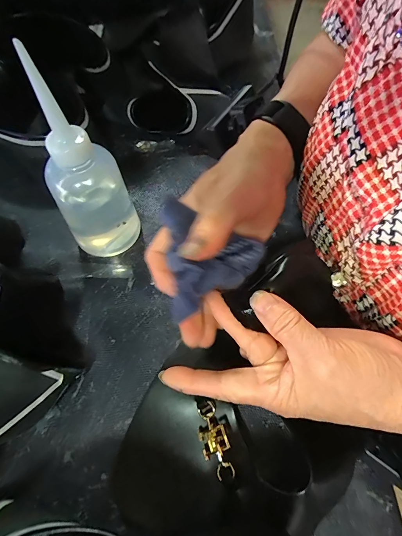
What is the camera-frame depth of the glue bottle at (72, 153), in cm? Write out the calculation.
Edge pixels: (14, 38), (121, 253)
Actual size across the view ≈ 19.4 cm
Size in the image = √((121 − 14)² + (253 − 38)²) = 240 px
Focal length ≈ 300 px
Distance = focal length × actual size / size in the image = 300 × 19.4 / 240 = 24.2 cm
